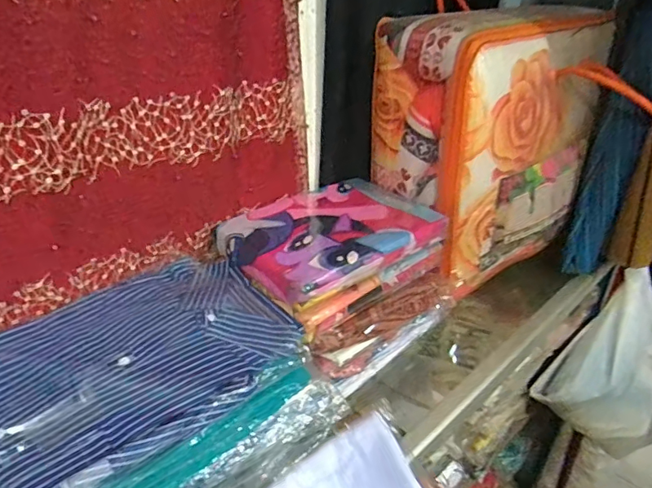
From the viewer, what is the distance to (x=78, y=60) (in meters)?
0.517

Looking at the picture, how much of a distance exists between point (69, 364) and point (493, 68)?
0.643m

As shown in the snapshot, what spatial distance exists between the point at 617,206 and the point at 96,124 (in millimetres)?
860

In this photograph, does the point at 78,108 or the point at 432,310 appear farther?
the point at 432,310

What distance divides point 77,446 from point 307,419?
23.4 cm

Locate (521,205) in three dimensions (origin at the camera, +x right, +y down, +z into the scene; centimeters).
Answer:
(33.2, -6.4, 81.6)

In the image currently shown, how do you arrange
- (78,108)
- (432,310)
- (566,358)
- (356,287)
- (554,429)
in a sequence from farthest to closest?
1. (554,429)
2. (566,358)
3. (432,310)
4. (356,287)
5. (78,108)

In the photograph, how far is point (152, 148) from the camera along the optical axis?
59.7cm

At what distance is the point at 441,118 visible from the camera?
73.4cm

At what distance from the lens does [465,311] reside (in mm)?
971

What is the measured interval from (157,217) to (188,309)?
0.131 meters

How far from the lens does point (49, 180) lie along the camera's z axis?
1.752ft

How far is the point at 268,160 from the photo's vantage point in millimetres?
730

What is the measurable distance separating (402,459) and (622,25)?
33.06 inches

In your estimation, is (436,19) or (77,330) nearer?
(77,330)

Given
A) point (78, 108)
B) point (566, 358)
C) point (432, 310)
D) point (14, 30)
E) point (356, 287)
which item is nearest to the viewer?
point (14, 30)

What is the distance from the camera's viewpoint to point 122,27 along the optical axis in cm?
53.1

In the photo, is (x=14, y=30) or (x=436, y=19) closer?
(x=14, y=30)

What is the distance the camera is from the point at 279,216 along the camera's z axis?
0.728 metres

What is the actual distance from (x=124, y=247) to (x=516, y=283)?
0.773 m

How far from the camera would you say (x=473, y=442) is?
1.028 meters

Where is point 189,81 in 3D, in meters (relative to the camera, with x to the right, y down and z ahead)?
(-0.159, -0.191, 0.590)

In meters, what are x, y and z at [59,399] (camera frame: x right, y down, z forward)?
(-0.262, 0.155, 0.490)
